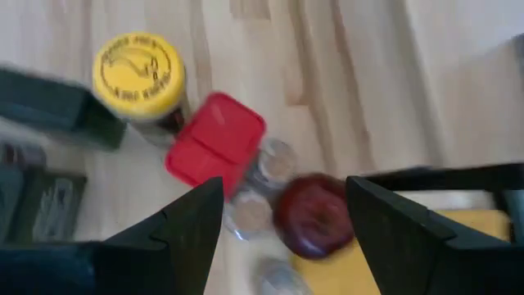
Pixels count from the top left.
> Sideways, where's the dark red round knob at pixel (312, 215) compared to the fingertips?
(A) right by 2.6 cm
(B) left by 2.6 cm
(A)
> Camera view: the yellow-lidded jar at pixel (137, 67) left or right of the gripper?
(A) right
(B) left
(B)
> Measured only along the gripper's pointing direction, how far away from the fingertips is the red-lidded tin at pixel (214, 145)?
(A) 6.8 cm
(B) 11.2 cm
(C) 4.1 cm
(A)
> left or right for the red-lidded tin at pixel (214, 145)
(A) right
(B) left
(B)
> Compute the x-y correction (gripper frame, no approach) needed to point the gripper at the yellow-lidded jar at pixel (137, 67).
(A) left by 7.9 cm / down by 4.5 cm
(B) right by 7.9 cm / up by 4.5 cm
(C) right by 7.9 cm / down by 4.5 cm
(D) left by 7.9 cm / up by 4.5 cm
(D)
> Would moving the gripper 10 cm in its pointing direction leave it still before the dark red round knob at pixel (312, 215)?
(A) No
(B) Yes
(A)
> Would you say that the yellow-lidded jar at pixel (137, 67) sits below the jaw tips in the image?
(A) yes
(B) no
(B)
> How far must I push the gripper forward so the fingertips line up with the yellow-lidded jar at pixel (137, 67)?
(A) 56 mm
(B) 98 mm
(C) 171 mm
(A)
